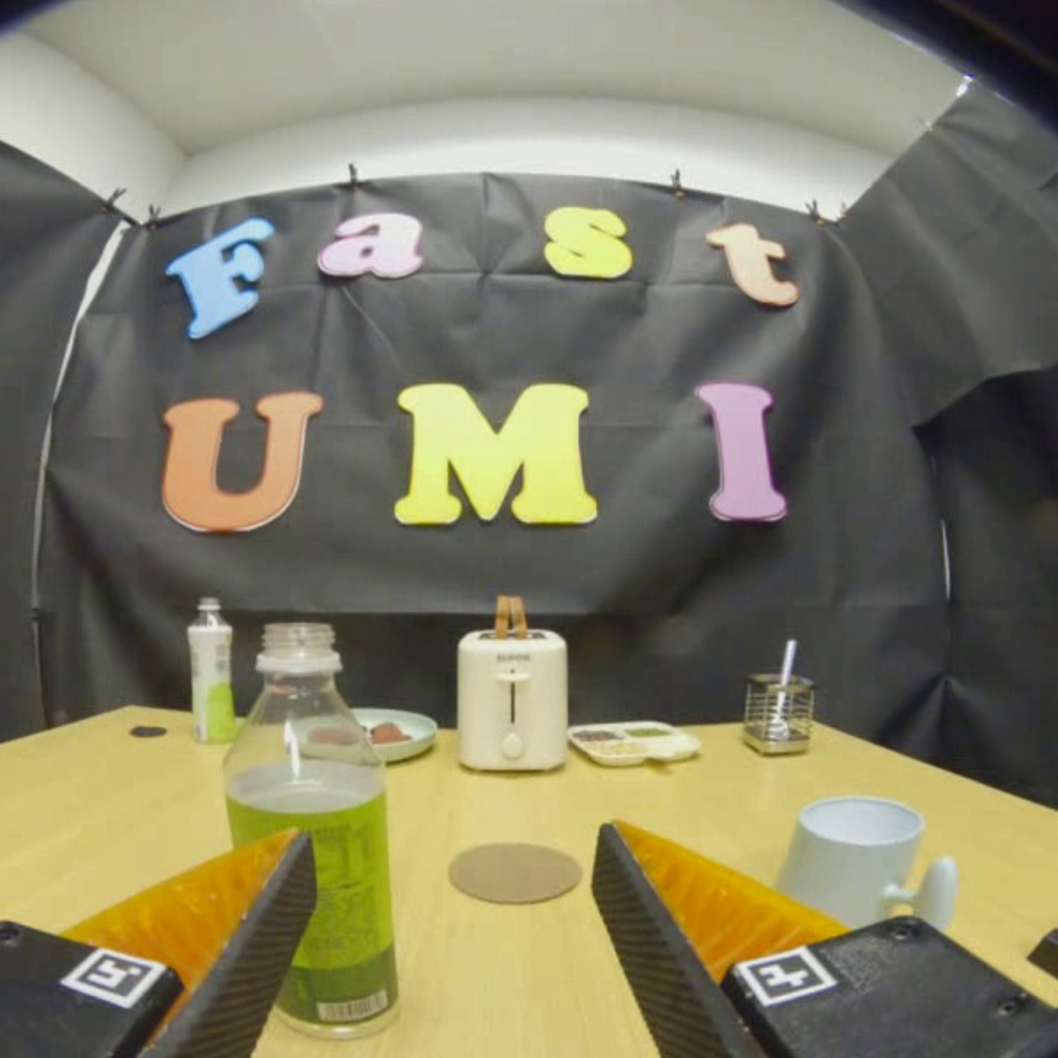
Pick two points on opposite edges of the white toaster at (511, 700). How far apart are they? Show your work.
Real size ~ 11.8 cm
Edge pixels: (459, 700), (567, 700)
Size in the image = 567 - 459 = 108 px
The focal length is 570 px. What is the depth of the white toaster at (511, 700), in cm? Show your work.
Depth = focal length * real size / size in the image = 570 * 11.8 / 108 = 62.3 cm
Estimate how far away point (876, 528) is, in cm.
86.2
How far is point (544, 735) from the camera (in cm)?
60.2
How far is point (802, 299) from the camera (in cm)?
88.2
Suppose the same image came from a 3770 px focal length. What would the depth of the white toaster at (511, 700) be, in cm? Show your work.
Depth = focal length * real size / size in the image = 3770 * 11.8 / 108 = 411.9 cm
